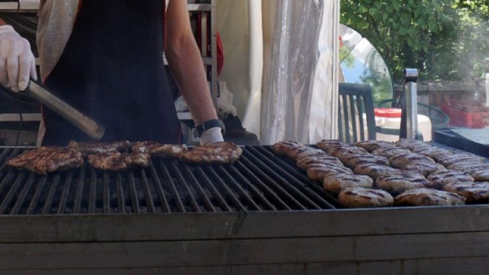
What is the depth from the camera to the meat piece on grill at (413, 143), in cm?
320.3
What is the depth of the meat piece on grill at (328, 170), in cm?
252.3
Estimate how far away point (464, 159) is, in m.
2.838
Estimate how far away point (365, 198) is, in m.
2.139
